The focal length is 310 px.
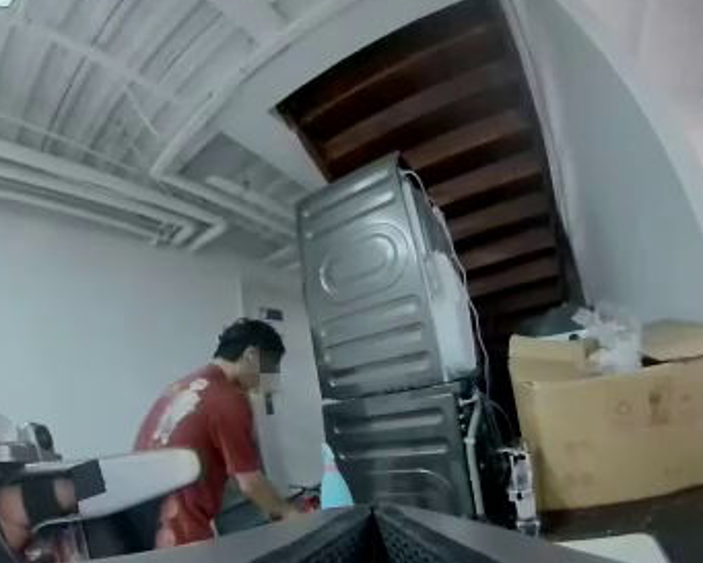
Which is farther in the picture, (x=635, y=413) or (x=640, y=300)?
(x=640, y=300)

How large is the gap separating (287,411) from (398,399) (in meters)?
2.116

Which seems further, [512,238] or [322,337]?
[512,238]

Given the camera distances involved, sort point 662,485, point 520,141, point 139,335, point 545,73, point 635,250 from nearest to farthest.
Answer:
point 662,485 < point 635,250 < point 545,73 < point 520,141 < point 139,335

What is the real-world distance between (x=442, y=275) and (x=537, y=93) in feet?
4.028

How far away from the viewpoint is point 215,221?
220.8 cm

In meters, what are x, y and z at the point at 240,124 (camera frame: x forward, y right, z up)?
(1.649, -0.607, 0.863)

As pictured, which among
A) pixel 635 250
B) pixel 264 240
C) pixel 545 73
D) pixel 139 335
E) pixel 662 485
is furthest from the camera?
pixel 264 240

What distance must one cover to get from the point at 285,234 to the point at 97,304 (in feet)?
4.911

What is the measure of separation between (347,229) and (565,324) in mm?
1038

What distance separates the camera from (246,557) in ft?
0.187

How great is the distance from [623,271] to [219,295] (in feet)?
9.082

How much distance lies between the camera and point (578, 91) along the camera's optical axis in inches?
42.08

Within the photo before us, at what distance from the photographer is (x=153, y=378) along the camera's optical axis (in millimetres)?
1900

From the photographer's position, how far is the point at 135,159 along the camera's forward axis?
1894 mm

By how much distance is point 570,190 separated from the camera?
166.4 cm

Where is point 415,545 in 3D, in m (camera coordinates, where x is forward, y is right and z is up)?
(0.065, 0.016, -0.072)

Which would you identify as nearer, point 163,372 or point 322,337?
point 322,337

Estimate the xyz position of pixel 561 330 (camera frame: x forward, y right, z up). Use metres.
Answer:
(1.200, 0.939, -0.191)

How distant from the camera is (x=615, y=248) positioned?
1.184m

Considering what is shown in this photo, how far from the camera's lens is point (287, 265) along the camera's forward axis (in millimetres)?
3229

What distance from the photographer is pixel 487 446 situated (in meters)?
0.912

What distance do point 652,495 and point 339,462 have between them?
944mm
